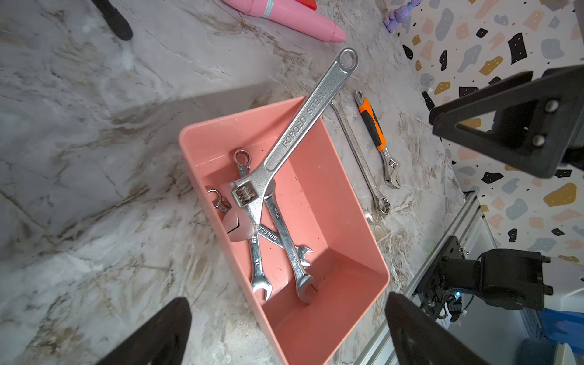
closer one? the spot at pixel [165, 19] / the spot at pixel [503, 27]
=> spot at pixel [165, 19]
camera to the spot at pixel [78, 120] distance pls
Answer in m. Digits only.
=> 0.193
depth from camera for the spot at pixel [518, 338]
Answer in m. Digits only.
=> 0.585
whether the spot at pixel [314, 159] is farther from the viewer than the spot at pixel [157, 315]
True or false?
=> True
Say how far the spot at pixel [157, 315] is from the spot at pixel [165, 19]. Answer in m. Digits only.
=> 0.307
I'd like the distance from the camera to the spot at pixel [325, 51]. Answer in m. Digits only.
=> 0.388
How far apart, point to point, are the spot at pixel [78, 120] and the spot at pixel [325, 51]? Answer in m. Digits only.
=> 0.378
Now find how far the spot at pixel [314, 159] is from the spot at pixel [503, 27]. Answer in m. Digits only.
=> 0.572
